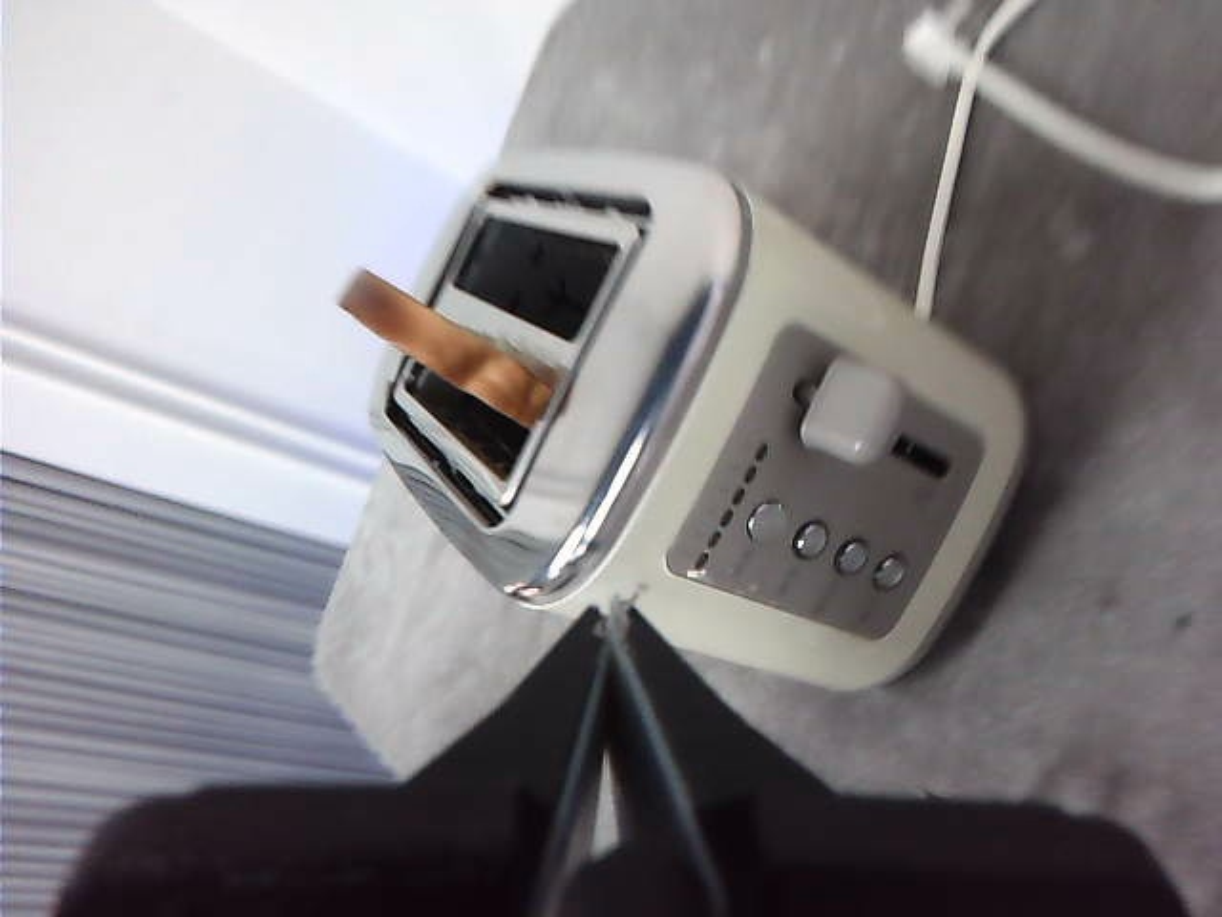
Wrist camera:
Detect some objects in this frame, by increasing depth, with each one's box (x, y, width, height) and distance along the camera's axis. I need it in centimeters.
white toaster: [370, 151, 653, 539]; 25.3 cm
white power cable: [915, 0, 122, 319]; 43.0 cm
white power cable: [905, 17, 317, 187]; 43.5 cm

